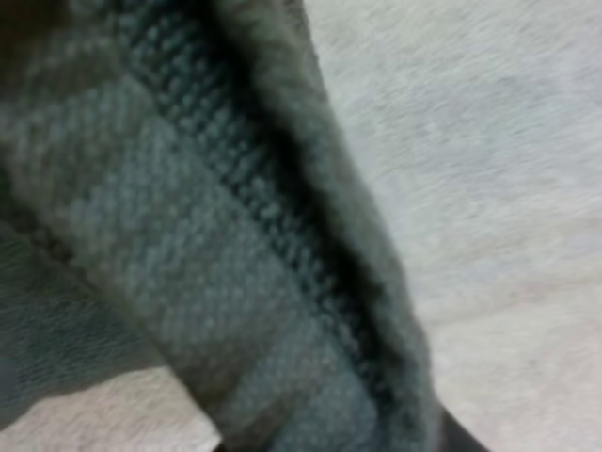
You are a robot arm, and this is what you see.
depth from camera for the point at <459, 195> Roughly 27.9 centimetres.
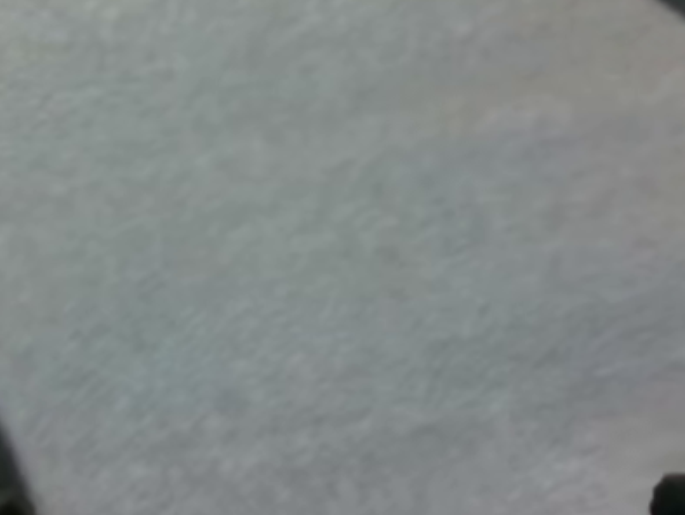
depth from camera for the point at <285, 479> Roughly 43.7 centimetres.
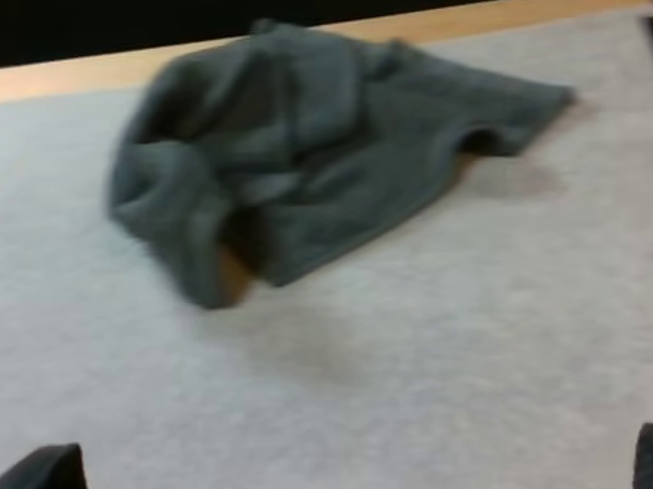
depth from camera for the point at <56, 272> Roughly 58.8 centimetres.
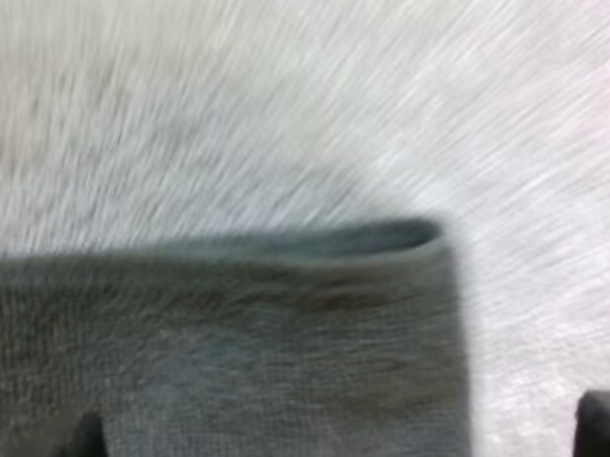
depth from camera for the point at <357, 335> Roughly 21.6 centimetres.
